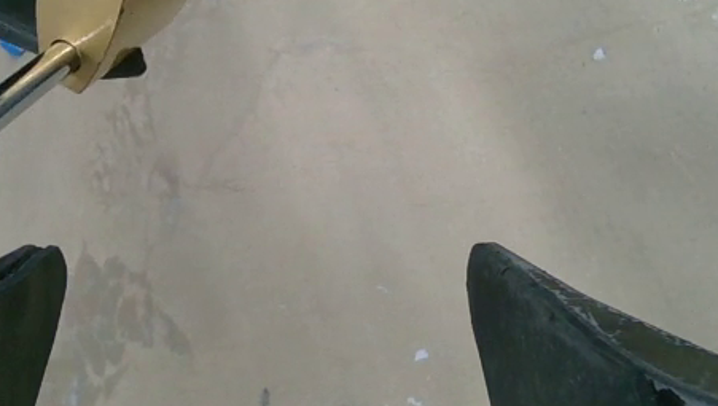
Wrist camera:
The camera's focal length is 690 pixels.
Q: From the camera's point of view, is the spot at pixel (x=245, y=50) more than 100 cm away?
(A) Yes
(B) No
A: (B)
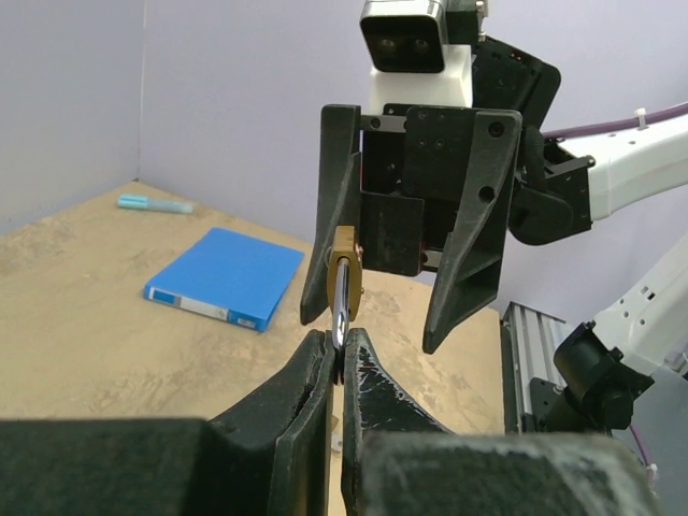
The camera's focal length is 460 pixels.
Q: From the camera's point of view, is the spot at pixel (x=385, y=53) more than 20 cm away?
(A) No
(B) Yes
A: (B)
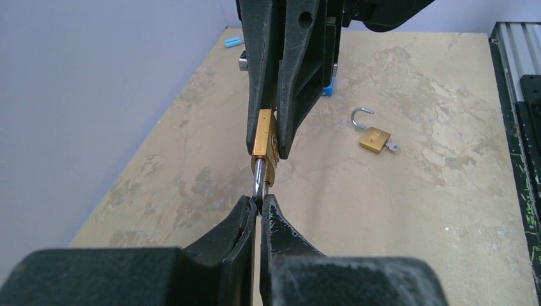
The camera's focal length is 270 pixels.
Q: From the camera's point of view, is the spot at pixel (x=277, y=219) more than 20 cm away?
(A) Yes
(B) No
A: (B)
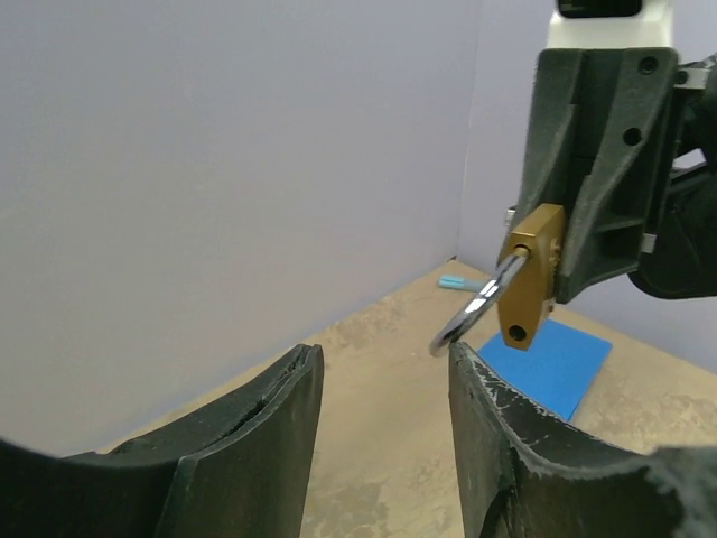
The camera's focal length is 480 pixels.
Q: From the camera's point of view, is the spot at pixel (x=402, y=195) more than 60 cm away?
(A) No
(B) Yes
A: (B)
